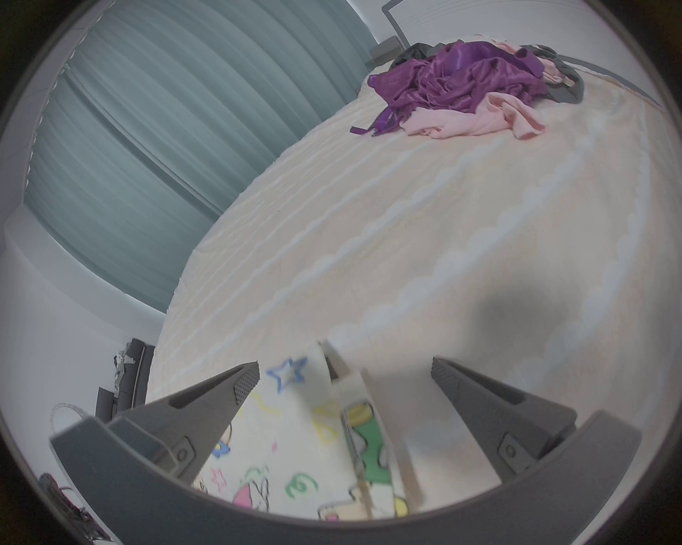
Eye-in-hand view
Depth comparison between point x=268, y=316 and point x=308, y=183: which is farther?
point x=308, y=183
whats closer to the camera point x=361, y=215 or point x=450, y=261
point x=450, y=261
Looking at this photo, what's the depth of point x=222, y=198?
approximately 118.8 centimeters
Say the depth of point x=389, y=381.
approximately 9.3 centimeters
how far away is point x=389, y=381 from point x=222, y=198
approximately 155.8 centimeters
